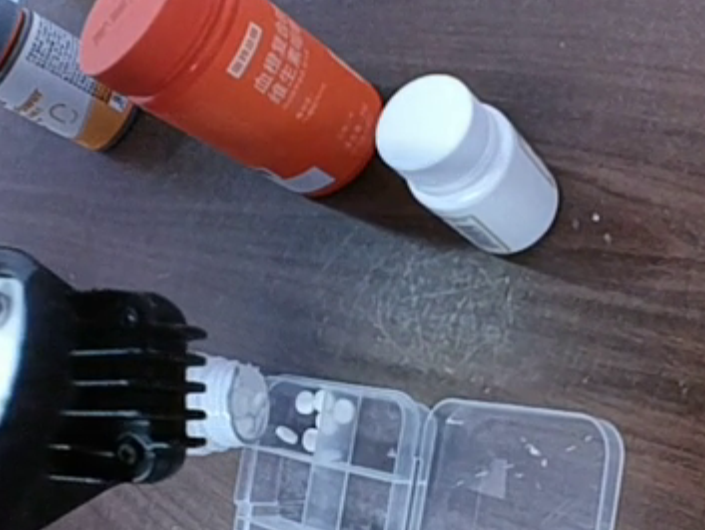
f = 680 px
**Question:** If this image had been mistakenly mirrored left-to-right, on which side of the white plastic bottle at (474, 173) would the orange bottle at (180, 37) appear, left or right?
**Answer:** Right

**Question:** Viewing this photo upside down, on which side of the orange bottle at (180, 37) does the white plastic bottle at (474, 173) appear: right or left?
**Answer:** Left

